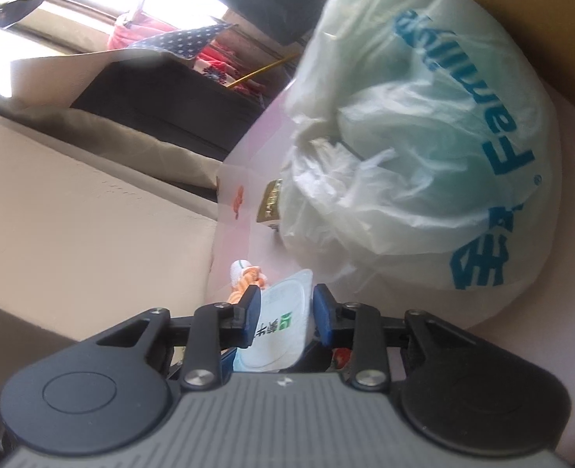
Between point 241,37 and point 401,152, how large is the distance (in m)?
1.56

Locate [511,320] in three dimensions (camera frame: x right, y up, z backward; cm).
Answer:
(13.8, -5.4, -13.5)

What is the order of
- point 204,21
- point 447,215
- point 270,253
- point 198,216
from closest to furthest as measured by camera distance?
point 447,215 < point 270,253 < point 198,216 < point 204,21

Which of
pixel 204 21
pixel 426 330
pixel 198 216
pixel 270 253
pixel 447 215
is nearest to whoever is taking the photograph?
pixel 426 330

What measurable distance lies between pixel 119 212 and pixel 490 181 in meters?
0.56

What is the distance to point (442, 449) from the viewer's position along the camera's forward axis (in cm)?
3.6

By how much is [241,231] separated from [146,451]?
0.48 metres

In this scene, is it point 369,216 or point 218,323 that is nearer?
point 218,323

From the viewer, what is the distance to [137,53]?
0.52 meters

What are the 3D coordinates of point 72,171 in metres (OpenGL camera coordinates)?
(-0.416, 0.119, -0.442)

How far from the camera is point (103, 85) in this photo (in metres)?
0.53

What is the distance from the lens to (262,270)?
0.41 meters

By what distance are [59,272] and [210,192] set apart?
1.294 feet

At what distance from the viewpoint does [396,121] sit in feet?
0.40

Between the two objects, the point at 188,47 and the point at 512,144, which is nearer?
the point at 512,144

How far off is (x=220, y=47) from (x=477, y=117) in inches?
66.65

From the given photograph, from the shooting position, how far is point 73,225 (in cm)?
41.5

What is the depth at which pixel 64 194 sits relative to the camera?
0.42 m

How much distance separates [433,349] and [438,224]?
0.06m

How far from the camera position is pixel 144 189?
538 mm

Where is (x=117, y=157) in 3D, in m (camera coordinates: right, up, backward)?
(-0.359, 0.160, -0.528)

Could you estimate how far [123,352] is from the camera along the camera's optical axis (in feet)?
0.20

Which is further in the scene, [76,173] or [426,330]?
[76,173]
